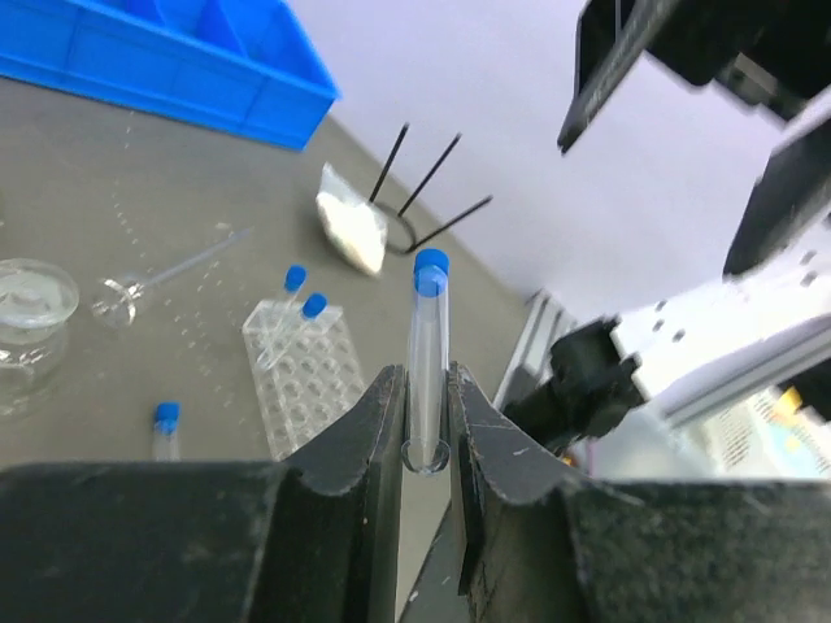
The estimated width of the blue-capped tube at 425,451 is 1.2 cm.
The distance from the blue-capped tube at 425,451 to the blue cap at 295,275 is 25.0 cm.
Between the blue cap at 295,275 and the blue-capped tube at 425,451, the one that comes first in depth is the blue-capped tube.
